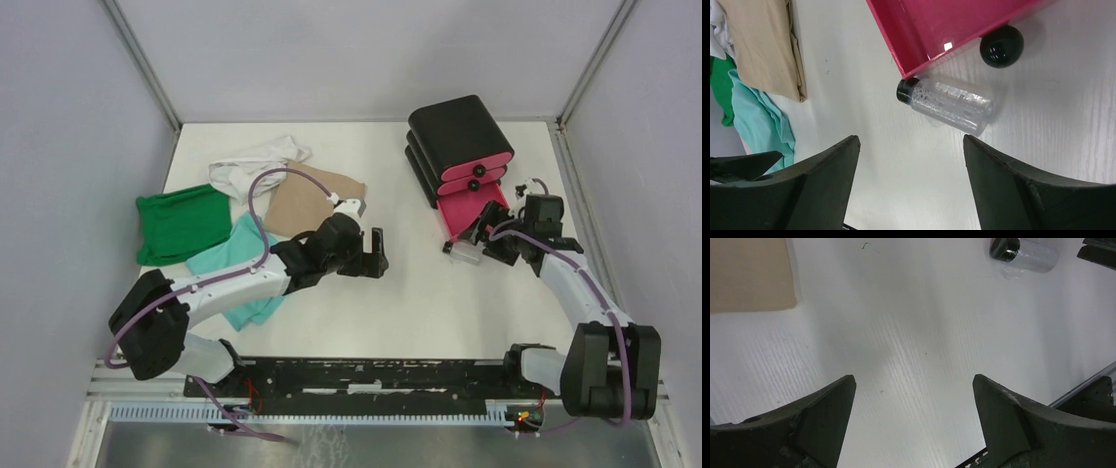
Range to the vial located at (949, 106)? Use a full sentence. Answer: From where the picture was taken, the vial located at (949, 106) is about 18.8 cm away.
I need to know which of the surface at (785, 162) and the tan cloth located at (762, 43) is farther from the camera. Use a full sentence. Answer: From the camera's viewpoint, the farther of the surface at (785, 162) and the tan cloth located at (762, 43) is the surface at (785, 162).
hey which is further back, the surface at (741, 152) or the drawer located at (949, 24)
Use a full sentence. Answer: Between the surface at (741, 152) and the drawer located at (949, 24), the object deeper in the scene is the surface at (741, 152).
Find the depth of the surface at (818, 103). Use a full sentence. Answer: The surface at (818, 103) lies at roughly 36.2 cm from the camera.
